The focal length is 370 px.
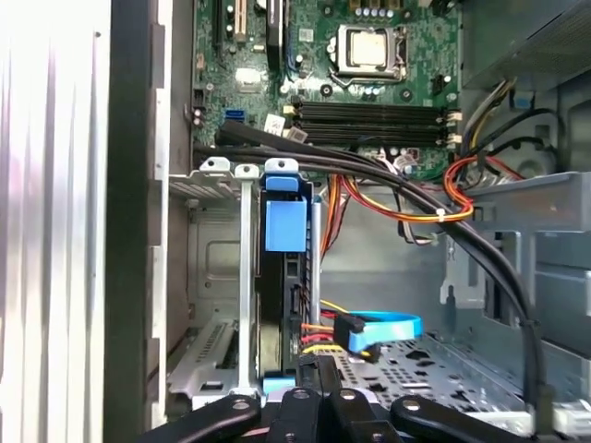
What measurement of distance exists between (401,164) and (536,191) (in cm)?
11.3

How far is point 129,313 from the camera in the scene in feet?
0.548

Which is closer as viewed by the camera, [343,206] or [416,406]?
[416,406]

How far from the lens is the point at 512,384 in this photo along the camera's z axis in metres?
0.245

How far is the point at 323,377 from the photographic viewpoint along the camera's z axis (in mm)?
137

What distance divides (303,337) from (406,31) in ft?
0.975

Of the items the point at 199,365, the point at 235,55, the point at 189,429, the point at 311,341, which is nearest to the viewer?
the point at 189,429

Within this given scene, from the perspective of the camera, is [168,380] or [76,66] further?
[76,66]

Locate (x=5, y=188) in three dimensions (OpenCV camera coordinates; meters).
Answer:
(-0.266, -0.034, 0.330)

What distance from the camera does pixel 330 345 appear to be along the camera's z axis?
0.627 ft

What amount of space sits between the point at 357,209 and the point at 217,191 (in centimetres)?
14.5

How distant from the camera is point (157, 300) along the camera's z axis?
0.572ft

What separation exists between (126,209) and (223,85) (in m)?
0.199

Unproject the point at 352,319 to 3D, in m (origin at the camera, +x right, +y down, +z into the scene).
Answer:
(0.026, 0.043, 0.167)

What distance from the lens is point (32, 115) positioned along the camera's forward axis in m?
0.333

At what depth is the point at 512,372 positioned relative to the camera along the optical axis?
260 mm

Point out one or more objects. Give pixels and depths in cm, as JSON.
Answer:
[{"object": "disk", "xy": [278, 315], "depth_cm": 19.1}]

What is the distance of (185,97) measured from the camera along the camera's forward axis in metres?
0.298
